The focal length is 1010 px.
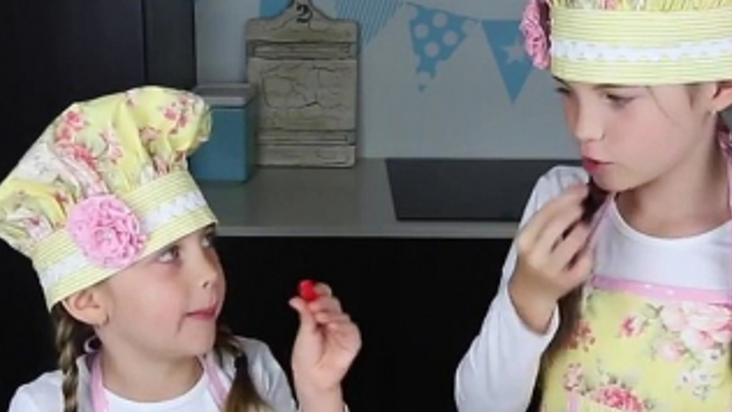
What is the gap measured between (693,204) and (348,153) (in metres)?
1.21

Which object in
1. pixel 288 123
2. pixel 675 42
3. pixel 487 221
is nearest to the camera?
pixel 675 42

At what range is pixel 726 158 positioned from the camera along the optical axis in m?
1.12

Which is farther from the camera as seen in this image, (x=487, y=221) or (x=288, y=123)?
(x=288, y=123)

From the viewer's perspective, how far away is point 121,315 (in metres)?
1.00

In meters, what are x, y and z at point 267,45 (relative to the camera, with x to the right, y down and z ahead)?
(-0.22, -0.35, 2.21)

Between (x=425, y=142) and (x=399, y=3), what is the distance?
0.32 m

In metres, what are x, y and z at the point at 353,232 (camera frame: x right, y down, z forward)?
(-0.02, 0.05, 1.82)

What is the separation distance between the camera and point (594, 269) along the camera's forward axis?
114 centimetres

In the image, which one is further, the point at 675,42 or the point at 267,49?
the point at 267,49

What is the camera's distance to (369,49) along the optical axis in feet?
7.46

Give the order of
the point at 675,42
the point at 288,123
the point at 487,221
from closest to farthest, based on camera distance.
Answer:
the point at 675,42, the point at 487,221, the point at 288,123

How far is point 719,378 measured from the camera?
1072 mm

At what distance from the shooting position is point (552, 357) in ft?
3.78

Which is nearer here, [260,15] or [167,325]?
[167,325]

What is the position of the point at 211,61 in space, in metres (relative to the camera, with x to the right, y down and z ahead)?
(-0.35, -0.33, 2.27)

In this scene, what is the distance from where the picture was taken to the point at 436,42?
2.27 m

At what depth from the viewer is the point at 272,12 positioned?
225 centimetres

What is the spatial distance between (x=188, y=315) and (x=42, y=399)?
22 centimetres

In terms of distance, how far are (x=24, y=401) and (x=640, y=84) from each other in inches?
28.0

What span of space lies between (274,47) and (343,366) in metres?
1.37

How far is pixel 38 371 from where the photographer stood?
1954 mm

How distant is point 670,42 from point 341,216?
3.39ft
